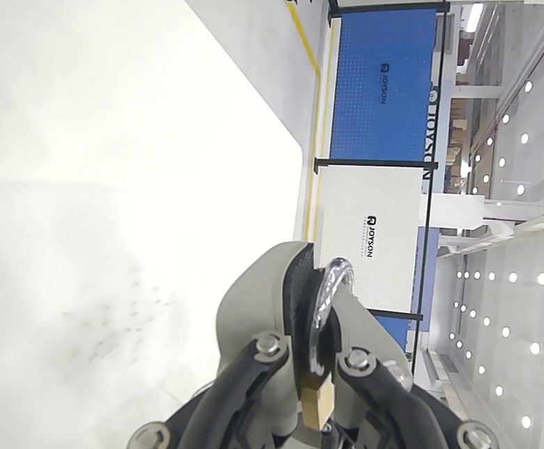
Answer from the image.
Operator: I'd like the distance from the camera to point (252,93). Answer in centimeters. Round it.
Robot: 51 centimeters.
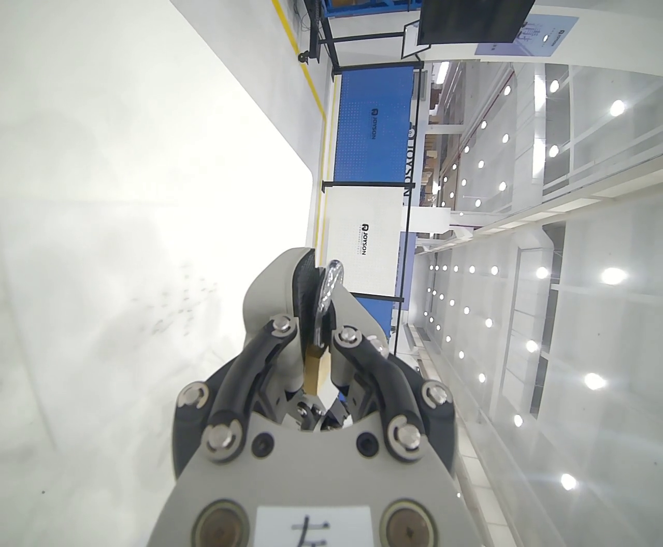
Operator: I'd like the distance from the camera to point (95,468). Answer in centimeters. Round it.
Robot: 21 centimeters.
